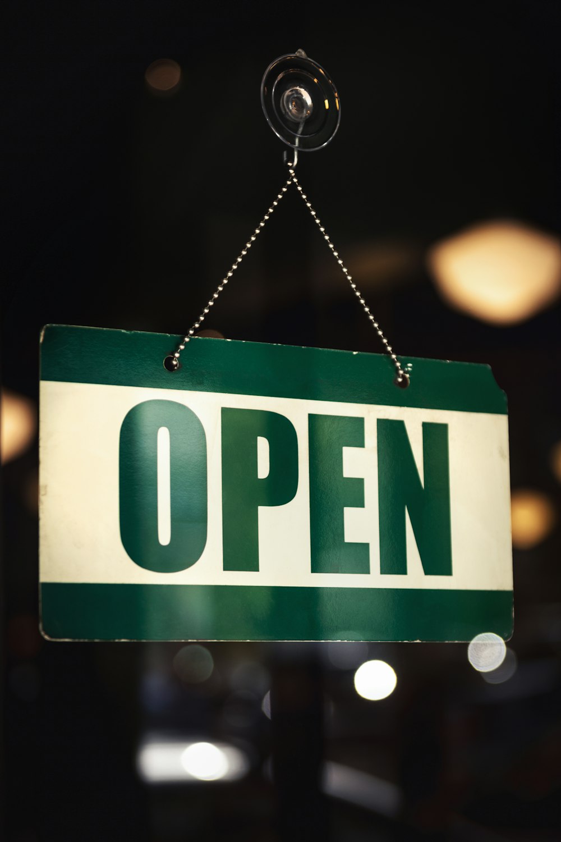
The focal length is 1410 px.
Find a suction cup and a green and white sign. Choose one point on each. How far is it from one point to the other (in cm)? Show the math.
Suction cup: at (300, 102), depth: about 82.4 cm
Green and white sign: at (269, 493), depth: about 78.7 cm
Offset across the image: about 22.7 cm
Depth offset = 82.4 - 78.7 = 3.7 cm
Distance = sqrt(offset across the image^2 + depth offset^2) = sqrt(22.7^2 + 3.7^2) = 23.0 cm
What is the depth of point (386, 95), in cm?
103.8
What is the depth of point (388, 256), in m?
1.029
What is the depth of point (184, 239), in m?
0.951
